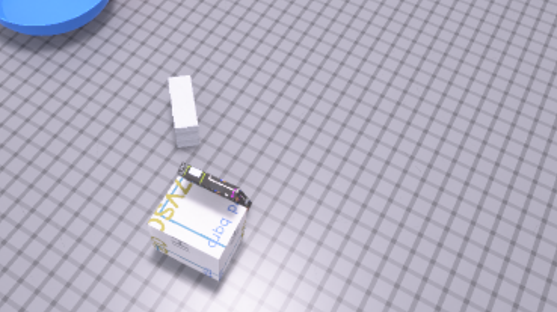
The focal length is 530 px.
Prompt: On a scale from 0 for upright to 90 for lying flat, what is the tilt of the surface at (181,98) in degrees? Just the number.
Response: 90

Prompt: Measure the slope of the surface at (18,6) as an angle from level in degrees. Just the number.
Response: 0

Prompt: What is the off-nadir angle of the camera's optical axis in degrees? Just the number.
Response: 32

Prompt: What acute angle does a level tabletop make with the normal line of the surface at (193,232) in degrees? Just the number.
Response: 90

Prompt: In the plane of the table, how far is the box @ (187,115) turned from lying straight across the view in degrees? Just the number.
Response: 78

